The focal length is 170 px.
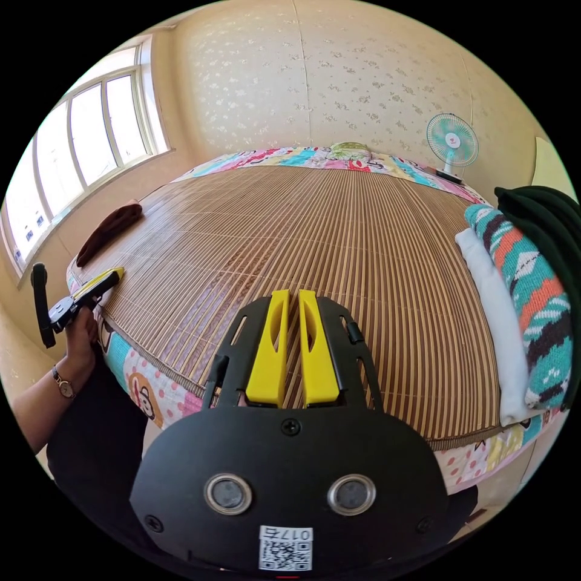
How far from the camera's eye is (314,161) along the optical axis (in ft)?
2.23

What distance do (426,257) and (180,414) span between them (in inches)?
14.34

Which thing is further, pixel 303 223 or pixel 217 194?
pixel 217 194

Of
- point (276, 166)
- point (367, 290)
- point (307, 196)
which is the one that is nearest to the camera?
point (367, 290)

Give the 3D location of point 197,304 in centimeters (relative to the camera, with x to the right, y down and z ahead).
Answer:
(-11.2, 0.8, 18.5)

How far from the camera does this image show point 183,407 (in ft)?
0.38

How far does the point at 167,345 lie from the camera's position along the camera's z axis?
0.500 ft

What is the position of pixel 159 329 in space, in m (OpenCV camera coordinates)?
(-0.158, 0.039, 0.166)

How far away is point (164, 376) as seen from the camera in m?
0.13

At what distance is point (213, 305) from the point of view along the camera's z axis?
18.2 centimetres

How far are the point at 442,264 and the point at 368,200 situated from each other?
22.9 cm

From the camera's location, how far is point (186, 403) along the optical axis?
0.12m

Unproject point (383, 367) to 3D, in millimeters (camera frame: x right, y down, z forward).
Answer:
(79, 60, 127)

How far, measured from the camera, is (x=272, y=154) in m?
0.93

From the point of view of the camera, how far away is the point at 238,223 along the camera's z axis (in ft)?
0.98

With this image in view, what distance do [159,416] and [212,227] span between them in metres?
0.32

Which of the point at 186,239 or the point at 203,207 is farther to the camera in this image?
the point at 203,207

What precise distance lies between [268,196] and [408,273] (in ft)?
1.16

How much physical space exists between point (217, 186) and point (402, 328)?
0.68 m

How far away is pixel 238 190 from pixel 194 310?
1.388ft

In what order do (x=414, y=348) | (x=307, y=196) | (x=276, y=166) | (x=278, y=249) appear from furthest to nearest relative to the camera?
(x=276, y=166), (x=307, y=196), (x=278, y=249), (x=414, y=348)

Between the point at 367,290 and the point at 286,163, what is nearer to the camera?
the point at 367,290

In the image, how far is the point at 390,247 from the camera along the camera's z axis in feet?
0.74
